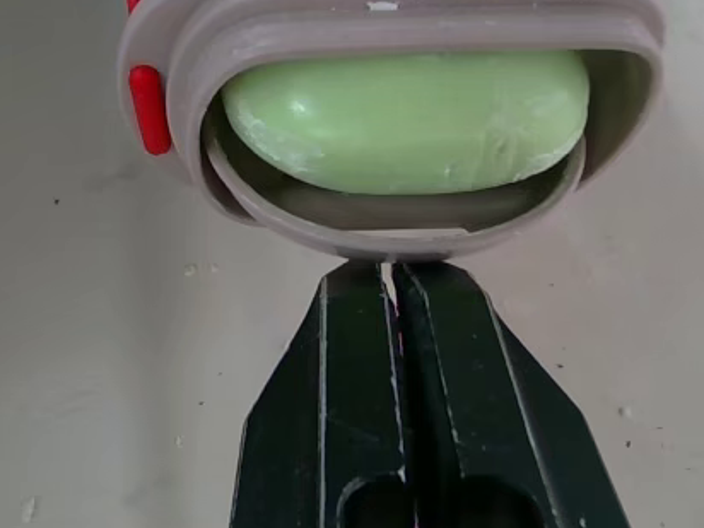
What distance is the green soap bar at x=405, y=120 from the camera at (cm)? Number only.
7.2
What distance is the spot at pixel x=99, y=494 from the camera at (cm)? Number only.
10.8
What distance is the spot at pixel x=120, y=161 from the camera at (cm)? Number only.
12.5
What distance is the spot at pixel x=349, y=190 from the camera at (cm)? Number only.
7.7
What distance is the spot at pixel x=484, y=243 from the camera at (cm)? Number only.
8.3
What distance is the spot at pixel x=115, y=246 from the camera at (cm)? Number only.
12.0
